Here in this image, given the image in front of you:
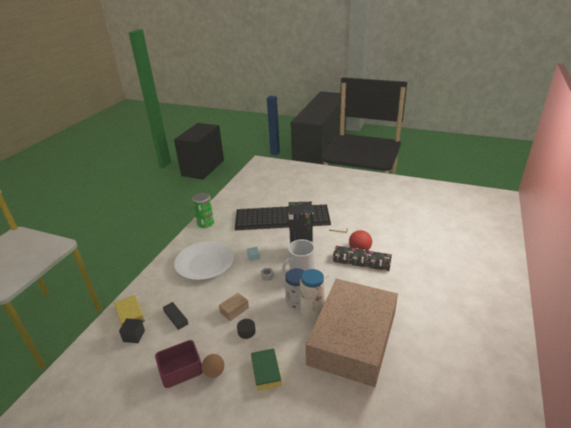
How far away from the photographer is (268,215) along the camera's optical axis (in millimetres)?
1629

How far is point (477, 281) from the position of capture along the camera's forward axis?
1309 millimetres

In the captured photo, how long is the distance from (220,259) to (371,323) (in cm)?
58.0

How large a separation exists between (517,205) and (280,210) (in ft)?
2.998

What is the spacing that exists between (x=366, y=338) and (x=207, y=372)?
396 mm

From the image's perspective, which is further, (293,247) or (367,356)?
(293,247)

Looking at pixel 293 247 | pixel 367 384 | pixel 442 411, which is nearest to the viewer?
pixel 442 411

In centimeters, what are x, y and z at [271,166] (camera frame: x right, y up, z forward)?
(-6.5, 22.2, 199.8)

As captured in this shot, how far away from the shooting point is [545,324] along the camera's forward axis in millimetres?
1058

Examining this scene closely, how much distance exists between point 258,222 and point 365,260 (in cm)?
43.9

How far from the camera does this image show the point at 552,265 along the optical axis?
42.86 inches

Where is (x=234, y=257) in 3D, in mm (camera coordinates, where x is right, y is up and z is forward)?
(-174, -149, 1453)

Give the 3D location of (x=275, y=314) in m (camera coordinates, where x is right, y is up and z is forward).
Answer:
(-0.030, -0.290, 1.233)

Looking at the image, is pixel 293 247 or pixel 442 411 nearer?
pixel 442 411

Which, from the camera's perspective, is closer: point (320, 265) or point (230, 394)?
point (230, 394)

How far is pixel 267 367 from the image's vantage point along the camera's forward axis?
1.053 meters

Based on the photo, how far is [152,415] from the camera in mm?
989

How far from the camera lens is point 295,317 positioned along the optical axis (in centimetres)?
121.8

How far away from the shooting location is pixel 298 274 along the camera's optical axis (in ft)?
3.974

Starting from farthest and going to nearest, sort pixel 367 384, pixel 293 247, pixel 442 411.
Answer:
1. pixel 293 247
2. pixel 367 384
3. pixel 442 411

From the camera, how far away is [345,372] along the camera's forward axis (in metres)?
1.038

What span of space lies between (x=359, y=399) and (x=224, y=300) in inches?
19.24

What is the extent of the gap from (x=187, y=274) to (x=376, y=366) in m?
0.673
